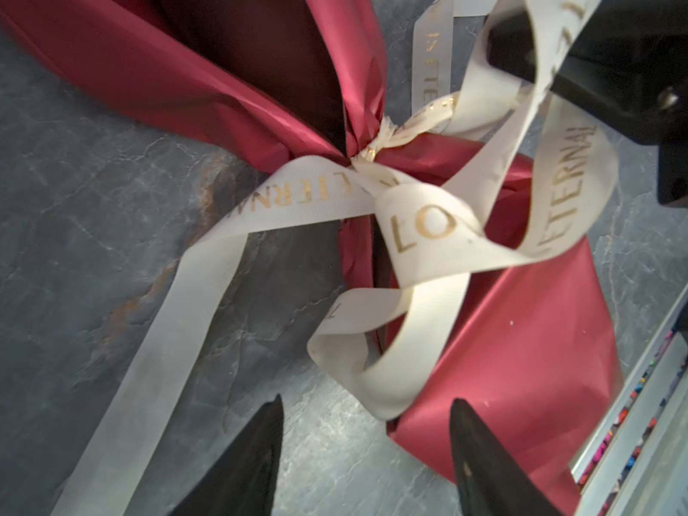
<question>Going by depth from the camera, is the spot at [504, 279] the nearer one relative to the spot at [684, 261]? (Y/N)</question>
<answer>Y.</answer>
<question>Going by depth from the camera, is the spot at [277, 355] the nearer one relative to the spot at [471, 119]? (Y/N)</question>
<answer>N.</answer>
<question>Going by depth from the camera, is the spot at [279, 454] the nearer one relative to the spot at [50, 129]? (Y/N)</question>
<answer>Y.</answer>
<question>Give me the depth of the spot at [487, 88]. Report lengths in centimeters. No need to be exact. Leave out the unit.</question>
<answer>12</answer>
